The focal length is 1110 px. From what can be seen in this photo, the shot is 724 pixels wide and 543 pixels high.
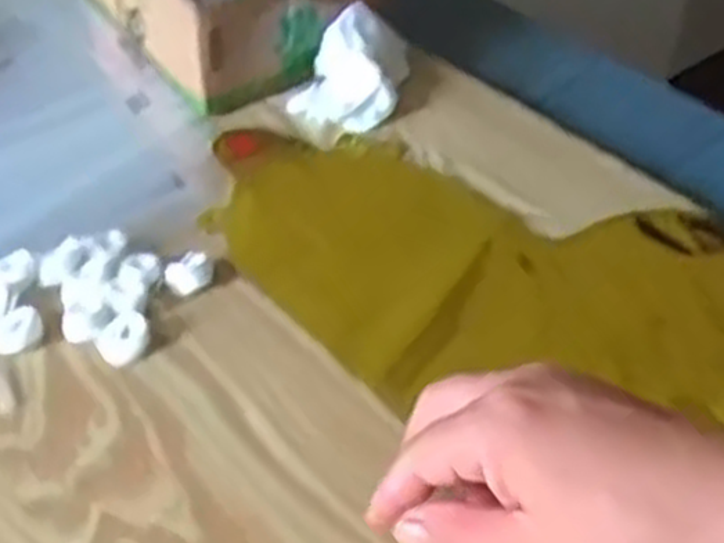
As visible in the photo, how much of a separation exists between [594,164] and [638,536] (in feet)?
0.994

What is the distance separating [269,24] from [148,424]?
24.2cm

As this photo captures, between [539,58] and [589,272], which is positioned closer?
[589,272]

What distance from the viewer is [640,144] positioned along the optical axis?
0.652m

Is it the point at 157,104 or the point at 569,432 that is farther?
the point at 157,104

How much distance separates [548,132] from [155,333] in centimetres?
24.9

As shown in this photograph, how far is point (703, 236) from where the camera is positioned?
54.9cm

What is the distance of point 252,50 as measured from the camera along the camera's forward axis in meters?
0.597

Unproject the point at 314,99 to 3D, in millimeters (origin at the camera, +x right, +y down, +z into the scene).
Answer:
(-27, -97, 625)

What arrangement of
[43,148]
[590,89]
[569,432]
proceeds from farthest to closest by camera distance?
1. [590,89]
2. [43,148]
3. [569,432]

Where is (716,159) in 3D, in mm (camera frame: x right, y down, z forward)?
(194, -62, 627)

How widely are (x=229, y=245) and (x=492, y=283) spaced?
0.419ft

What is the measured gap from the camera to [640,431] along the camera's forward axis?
1.087ft

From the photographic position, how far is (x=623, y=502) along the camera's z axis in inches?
12.67

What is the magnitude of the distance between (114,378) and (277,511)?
0.332 feet

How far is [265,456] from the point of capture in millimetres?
451

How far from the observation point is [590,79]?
26.99 inches

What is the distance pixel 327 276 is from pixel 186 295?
6.7cm

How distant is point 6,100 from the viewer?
2.083 feet

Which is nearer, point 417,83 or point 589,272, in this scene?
point 589,272

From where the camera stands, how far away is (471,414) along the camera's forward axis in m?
0.353

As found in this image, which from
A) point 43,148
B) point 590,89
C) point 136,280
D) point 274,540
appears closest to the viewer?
point 274,540

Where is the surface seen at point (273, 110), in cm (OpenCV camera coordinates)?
(-5.0, -9.1, 62.6)
